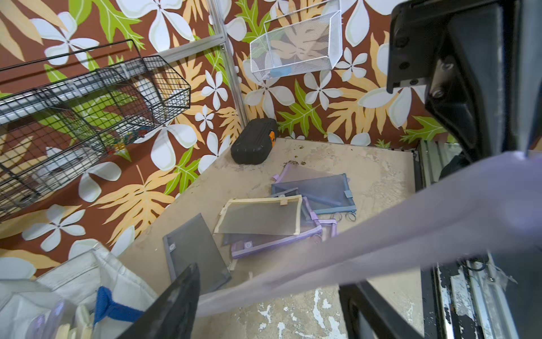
Operator: Does the camera see the spot at pixel (279, 151) at a greater distance than the spot at pixel (136, 241)? Answer yes or no.
Robot: Yes.
Operator: Does the spot at pixel (417, 318) appear deeper in the image than the spot at pixel (317, 164)? Answer yes or no.
Robot: No.
Operator: Say the depth of the spot at pixel (463, 315). Round it.
Robot: Approx. 32 cm.
Operator: Estimate the camera's range to the spot at pixel (329, 81). Round it.
Robot: Approx. 68 cm.
Operator: Report the point-to-point distance between the spot at pixel (463, 315) and the spot at pixel (136, 241). Round it.
Robot: Approx. 76 cm.
Operator: How far does the camera sit from the spot at pixel (344, 18)? Round it.
Robot: Approx. 56 cm.
Operator: dist the spot at pixel (344, 18) to the spot at pixel (329, 81)? Round it.
Robot: Approx. 17 cm.
